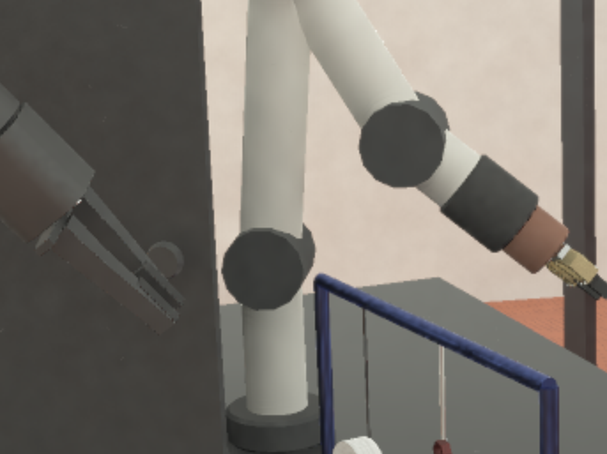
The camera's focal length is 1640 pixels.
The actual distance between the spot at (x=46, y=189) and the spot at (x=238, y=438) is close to 0.73 meters.
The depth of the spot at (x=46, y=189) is 1.01 meters.
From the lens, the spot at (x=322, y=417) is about 1.27 meters away.
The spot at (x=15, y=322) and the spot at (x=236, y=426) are 0.50 meters apart.
